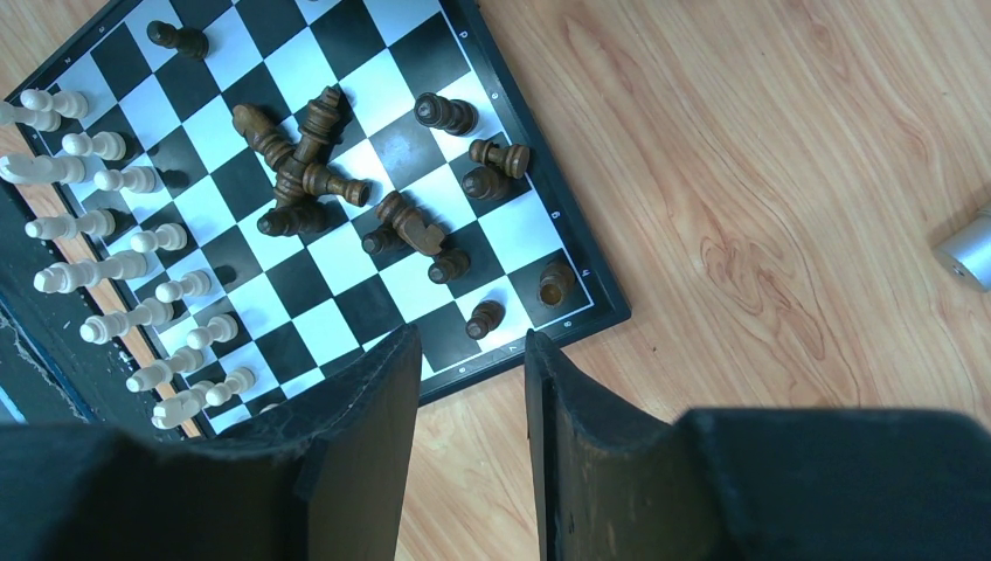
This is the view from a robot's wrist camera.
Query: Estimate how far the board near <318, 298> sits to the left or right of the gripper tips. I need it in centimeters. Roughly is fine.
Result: left by 9cm
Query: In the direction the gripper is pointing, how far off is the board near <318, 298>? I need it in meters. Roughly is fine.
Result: ~0.09m
